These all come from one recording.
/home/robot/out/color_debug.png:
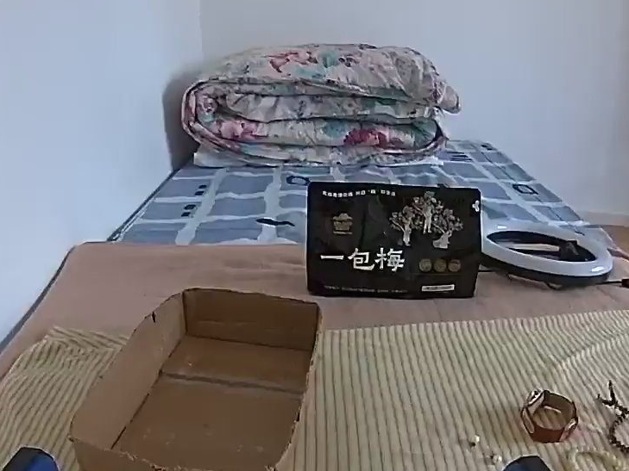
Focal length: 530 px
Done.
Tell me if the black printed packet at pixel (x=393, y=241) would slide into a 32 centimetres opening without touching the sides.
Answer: yes
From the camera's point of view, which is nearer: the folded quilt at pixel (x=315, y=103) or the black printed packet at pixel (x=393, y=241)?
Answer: the black printed packet
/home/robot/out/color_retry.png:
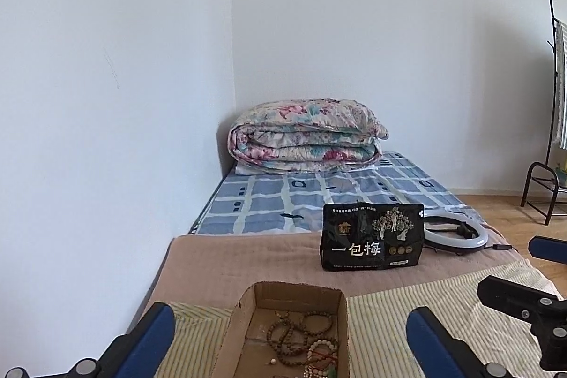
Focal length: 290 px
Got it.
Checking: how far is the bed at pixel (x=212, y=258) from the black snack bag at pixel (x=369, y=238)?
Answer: around 37.2 centimetres
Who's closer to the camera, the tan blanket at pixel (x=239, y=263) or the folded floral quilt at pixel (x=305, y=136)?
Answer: the tan blanket
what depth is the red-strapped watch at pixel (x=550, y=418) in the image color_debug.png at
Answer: around 46.8 centimetres
